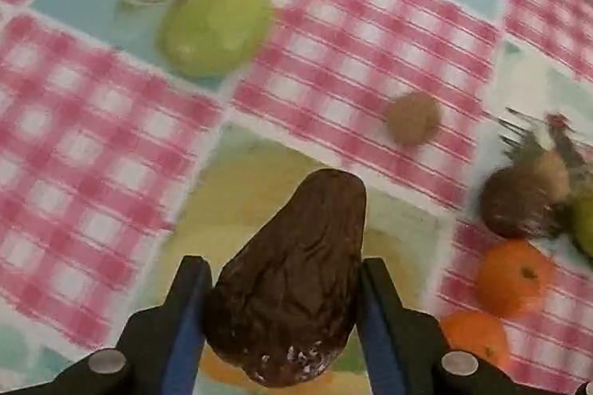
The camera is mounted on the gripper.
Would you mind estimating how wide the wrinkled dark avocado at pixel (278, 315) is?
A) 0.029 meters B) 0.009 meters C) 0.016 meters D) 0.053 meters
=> A) 0.029 meters
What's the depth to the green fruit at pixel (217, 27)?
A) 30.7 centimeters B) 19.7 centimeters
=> B) 19.7 centimeters
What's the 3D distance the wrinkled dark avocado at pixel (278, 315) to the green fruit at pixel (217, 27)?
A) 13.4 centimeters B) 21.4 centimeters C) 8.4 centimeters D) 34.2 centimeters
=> A) 13.4 centimeters
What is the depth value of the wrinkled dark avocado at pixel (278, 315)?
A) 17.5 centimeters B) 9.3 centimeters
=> B) 9.3 centimeters
